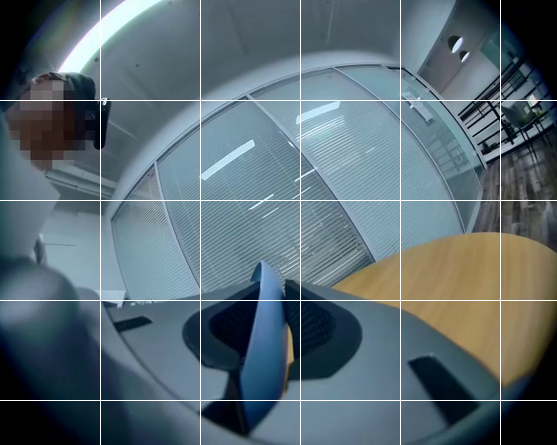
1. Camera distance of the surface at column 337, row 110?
around 85.6 cm
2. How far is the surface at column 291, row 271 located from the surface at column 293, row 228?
around 26.6 cm
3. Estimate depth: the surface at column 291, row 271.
around 76.1 cm
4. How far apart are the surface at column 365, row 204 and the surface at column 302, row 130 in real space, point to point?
around 68.9 cm
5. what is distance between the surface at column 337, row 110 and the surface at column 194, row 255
around 160.0 cm
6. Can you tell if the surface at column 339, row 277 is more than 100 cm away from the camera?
no
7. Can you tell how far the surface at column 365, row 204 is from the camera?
around 75.4 cm
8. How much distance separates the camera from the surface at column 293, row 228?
around 79.1 cm
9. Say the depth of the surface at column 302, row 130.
around 85.5 cm
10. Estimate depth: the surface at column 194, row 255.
around 83.8 cm
